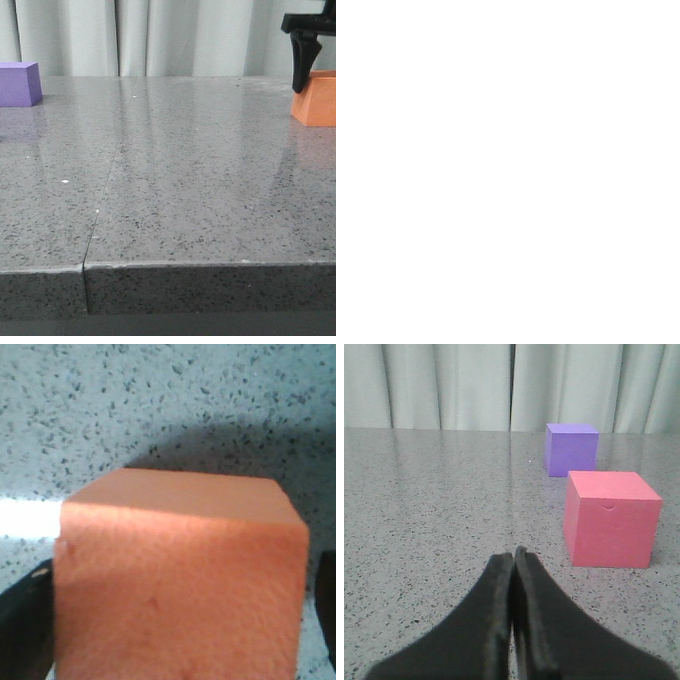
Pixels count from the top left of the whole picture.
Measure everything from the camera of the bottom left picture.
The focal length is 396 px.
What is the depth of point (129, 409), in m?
0.153
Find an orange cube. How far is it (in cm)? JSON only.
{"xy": [180, 574], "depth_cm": 9.4}
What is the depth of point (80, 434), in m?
0.155
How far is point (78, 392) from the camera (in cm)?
15.3
